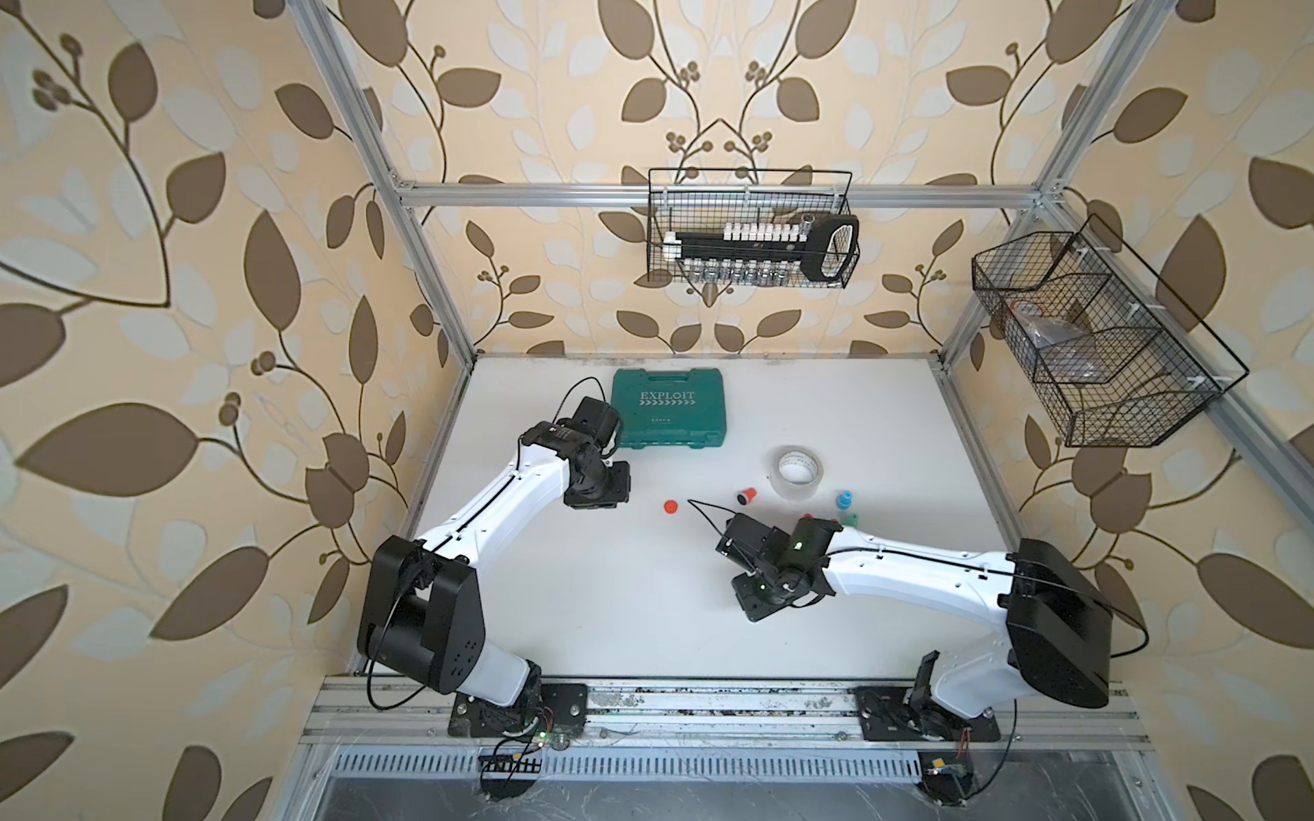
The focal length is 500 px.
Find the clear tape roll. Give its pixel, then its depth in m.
(797, 473), 1.016 m
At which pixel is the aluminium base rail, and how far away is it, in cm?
(873, 726), 74.2 cm
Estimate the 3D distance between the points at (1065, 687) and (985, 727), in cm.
39.3
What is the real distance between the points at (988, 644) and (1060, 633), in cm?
13.8
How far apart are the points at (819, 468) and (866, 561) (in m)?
0.453
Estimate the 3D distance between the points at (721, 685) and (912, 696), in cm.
27.2
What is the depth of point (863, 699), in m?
0.765
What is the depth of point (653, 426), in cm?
104.3
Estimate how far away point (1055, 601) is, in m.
0.476
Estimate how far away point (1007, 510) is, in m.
1.018
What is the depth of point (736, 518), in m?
0.661
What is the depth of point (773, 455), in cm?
103.3
